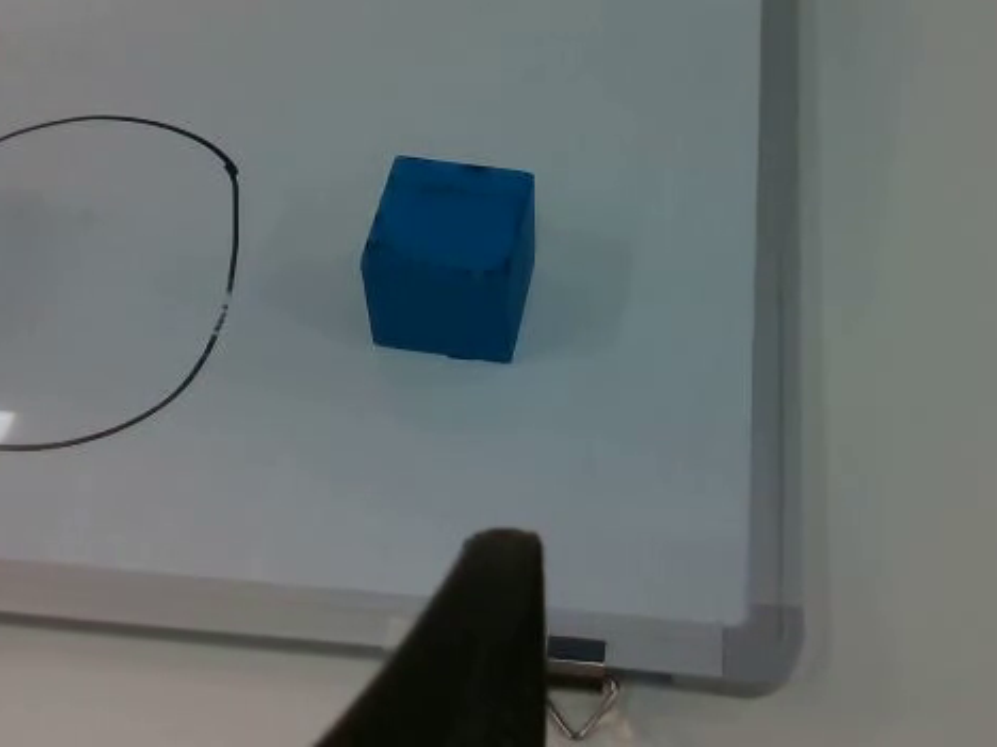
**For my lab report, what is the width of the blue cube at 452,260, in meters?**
Best guess: 0.059 m.

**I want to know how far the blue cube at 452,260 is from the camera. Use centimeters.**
Close to 41.7 cm.

